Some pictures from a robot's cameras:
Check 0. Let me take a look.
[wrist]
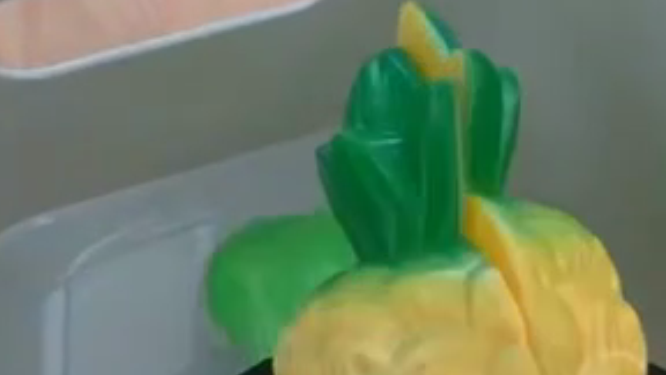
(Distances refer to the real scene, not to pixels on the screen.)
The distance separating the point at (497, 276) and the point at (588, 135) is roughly 6.7 cm.
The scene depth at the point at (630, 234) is 13.6 cm.
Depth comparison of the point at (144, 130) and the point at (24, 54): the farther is the point at (24, 54).
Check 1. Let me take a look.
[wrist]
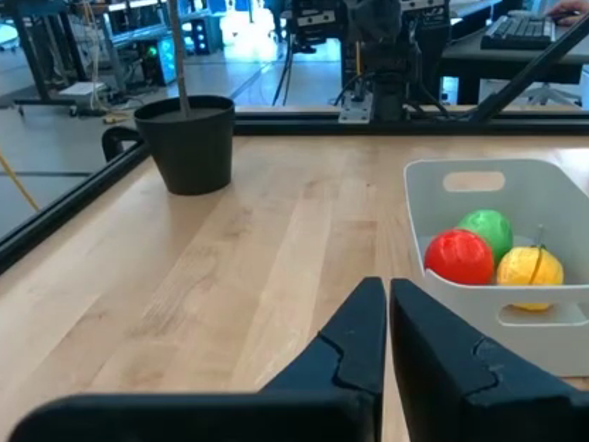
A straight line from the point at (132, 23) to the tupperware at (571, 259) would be 547.8 cm long.
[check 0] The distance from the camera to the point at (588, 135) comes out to 13.8 cm.
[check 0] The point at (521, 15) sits 13.8 cm from the camera.
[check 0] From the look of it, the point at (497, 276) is 8.1 cm from the camera.
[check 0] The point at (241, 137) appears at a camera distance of 16.6 cm.
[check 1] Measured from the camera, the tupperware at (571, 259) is 35.2 cm away.
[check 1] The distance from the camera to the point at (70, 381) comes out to 33.5 cm.
